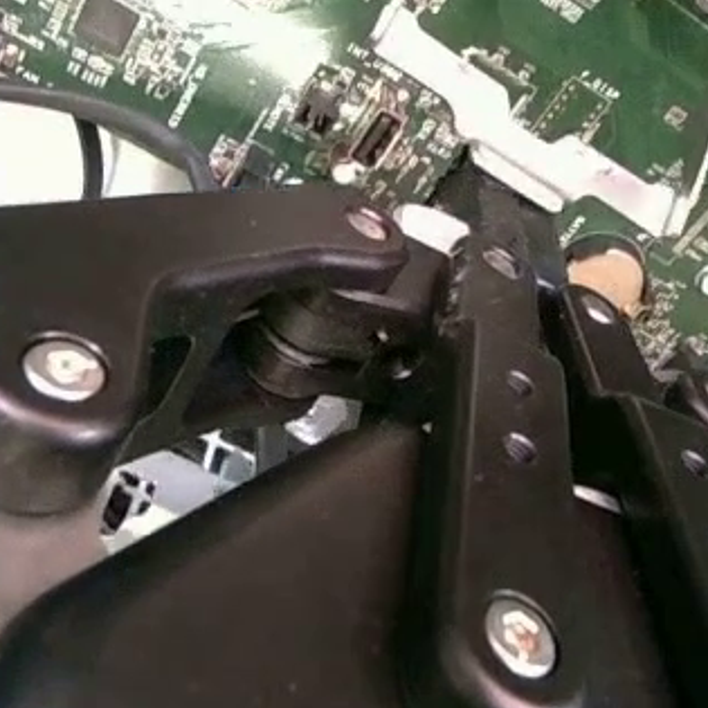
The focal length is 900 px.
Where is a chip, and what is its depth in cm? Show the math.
Position in the image: (106, 23)
Opposite edges: (78, 11), (131, 38)
Apparent size = √((131 − 78)² + (38 − 11)²) = 59 px
Actual size ≈ 1.1 cm
Distance = focal length × actual size ÷ apparent size = 900 × 1.1 ÷ 59 = 16.8 cm
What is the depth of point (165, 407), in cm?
9.5
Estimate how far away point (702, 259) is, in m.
0.212
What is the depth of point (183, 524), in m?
0.067
